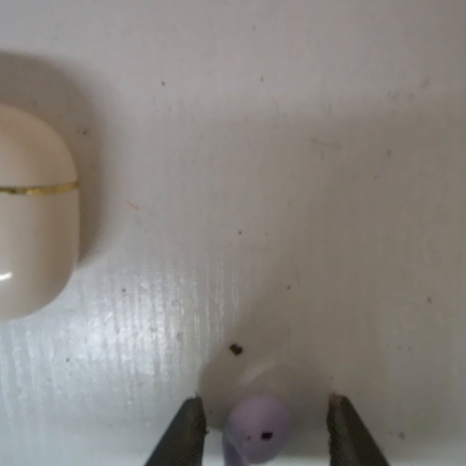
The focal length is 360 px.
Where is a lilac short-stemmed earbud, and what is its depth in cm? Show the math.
Position in the image: (258, 431)
Edges: (224, 428), (268, 460)
Apparent size = √((268 − 224)² + (460 − 428)²) = 54 px
True size ≈ 1.4 cm
Depth = focal length × true size ÷ apparent size = 360 × 1.4 ÷ 54 = 9.3 cm
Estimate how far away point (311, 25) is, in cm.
8.0
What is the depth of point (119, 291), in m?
0.093
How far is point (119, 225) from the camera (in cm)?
8.9
